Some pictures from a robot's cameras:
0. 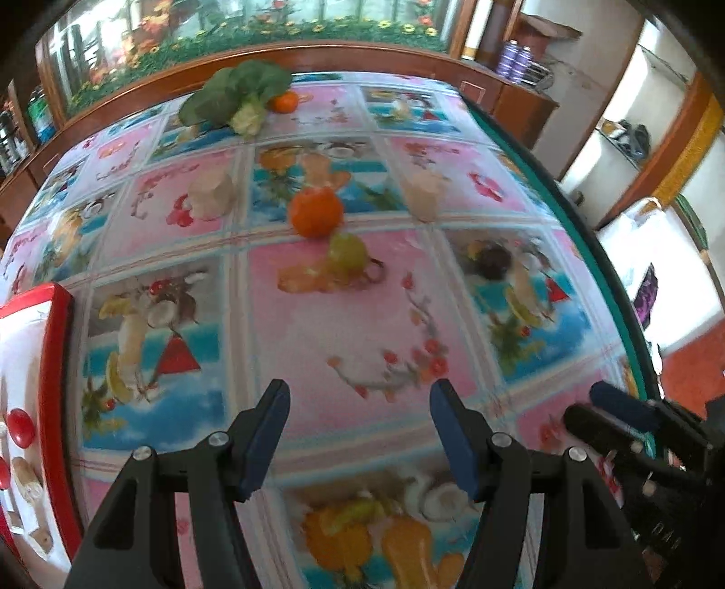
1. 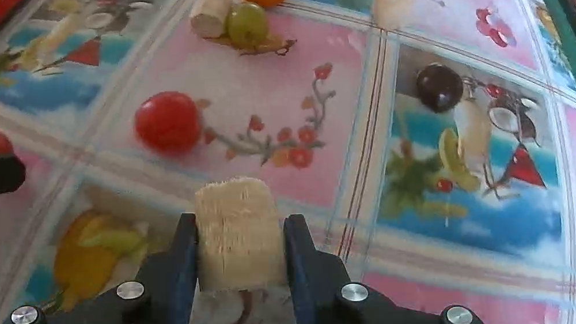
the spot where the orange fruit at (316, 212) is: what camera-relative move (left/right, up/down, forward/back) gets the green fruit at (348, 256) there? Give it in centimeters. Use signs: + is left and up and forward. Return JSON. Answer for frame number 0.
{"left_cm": 2.1, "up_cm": 3.1, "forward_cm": 0.6}
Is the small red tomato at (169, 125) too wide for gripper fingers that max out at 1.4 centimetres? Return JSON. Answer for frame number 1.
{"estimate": true}
